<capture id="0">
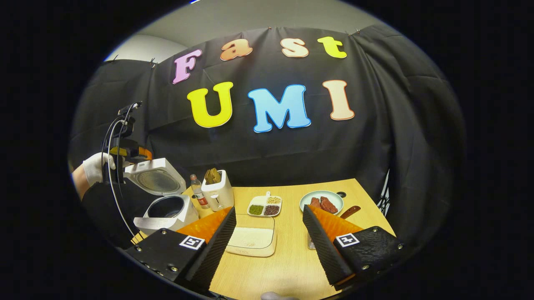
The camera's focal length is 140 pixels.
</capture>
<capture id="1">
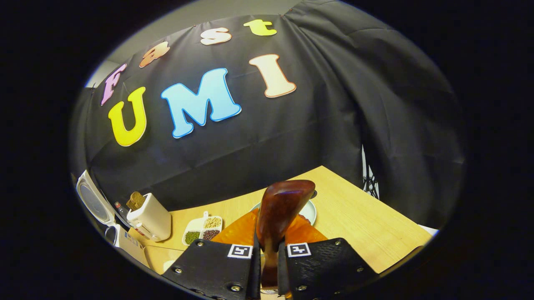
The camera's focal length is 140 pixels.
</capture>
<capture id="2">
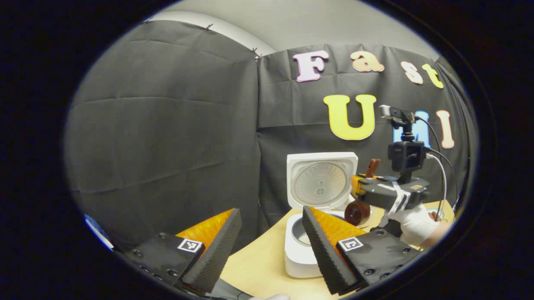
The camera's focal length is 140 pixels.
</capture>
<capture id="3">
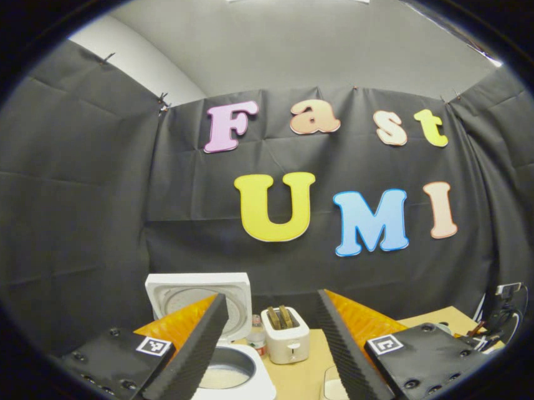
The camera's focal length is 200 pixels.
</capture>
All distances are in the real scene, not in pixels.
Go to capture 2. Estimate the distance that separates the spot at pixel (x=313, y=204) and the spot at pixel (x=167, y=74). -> Roughly 989 millimeters.
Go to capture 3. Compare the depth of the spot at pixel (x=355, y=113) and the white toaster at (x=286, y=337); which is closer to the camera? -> The white toaster at (x=286, y=337).
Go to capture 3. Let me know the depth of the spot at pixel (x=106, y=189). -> Roughly 718 millimeters.
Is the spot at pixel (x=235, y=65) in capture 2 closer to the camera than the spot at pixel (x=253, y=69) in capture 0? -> No.
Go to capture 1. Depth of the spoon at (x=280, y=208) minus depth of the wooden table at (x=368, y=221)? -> Roughly -142 millimeters.
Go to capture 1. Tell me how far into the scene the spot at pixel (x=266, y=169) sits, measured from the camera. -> Roughly 613 millimeters.
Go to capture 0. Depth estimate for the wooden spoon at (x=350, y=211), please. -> Roughly 284 millimeters.
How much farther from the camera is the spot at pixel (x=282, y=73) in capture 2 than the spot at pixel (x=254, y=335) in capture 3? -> 491 millimeters.
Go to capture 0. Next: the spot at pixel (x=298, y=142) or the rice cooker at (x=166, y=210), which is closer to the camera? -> The rice cooker at (x=166, y=210).
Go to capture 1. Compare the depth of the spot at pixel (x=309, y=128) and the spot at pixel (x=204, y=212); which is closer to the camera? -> The spot at pixel (x=204, y=212).
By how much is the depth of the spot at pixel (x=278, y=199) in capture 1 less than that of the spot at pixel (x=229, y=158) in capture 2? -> 793 millimeters.
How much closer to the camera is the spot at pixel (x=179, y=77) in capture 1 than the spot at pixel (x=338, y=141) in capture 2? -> 383 millimeters.
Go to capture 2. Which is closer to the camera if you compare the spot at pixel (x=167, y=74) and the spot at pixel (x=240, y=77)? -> The spot at pixel (x=167, y=74).
